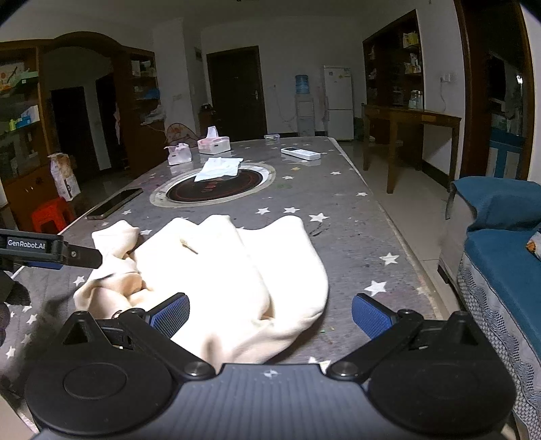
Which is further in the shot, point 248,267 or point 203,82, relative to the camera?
point 203,82

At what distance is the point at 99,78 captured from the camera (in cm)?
334.9

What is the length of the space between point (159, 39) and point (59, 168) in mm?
3218

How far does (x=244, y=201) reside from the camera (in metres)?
0.47

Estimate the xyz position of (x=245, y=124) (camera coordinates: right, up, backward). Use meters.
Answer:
(-0.484, 2.210, -4.701)

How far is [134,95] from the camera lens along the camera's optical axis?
3052 millimetres

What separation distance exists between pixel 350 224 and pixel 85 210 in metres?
2.58

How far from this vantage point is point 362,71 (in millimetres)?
3957

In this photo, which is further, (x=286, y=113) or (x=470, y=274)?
(x=286, y=113)

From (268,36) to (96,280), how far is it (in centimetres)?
528.0

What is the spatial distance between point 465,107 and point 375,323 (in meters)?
2.55

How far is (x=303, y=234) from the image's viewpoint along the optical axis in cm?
30.2

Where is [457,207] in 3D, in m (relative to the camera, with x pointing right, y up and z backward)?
(0.872, 0.124, -0.926)

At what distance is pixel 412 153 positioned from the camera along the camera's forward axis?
9.296 feet

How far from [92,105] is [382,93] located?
556.3cm

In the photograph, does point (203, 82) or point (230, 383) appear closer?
point (230, 383)

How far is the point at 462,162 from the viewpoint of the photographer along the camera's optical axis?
71.10 inches

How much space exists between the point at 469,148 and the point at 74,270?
2658 mm

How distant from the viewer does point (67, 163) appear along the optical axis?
168.9cm

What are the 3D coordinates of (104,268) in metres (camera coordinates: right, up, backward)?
(-0.180, -0.037, -0.229)

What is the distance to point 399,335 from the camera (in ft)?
0.22

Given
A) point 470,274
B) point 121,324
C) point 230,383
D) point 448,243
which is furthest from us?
point 448,243

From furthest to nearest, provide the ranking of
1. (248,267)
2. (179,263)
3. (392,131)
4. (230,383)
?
(392,131) → (179,263) → (248,267) → (230,383)
